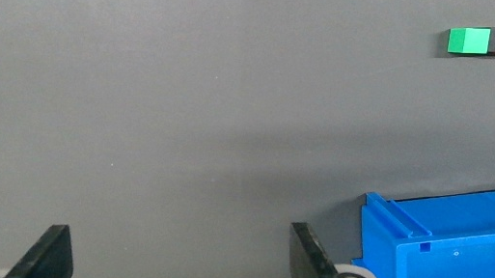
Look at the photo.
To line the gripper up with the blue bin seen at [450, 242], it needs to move 32 cm right.
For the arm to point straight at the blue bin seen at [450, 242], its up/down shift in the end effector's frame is 13 cm down.
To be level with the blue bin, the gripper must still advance 29 cm.
